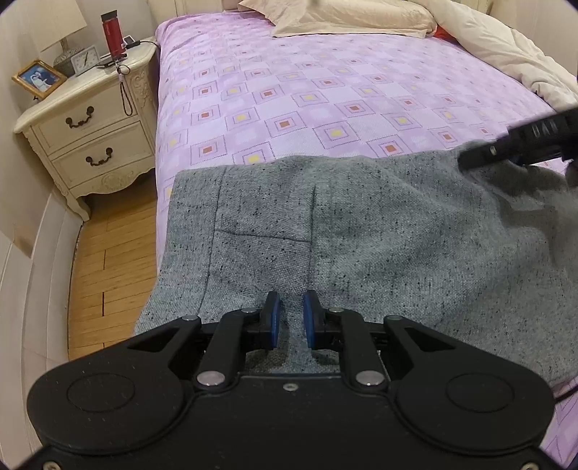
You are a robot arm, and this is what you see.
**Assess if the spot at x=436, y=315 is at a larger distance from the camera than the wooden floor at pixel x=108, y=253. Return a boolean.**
false

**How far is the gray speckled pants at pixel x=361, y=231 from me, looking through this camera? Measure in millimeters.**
161 mm

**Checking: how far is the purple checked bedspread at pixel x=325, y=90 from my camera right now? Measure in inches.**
13 in

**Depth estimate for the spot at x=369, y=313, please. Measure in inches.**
5 in

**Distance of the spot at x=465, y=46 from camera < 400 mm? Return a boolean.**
false

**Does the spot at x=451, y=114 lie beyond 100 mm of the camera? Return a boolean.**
true

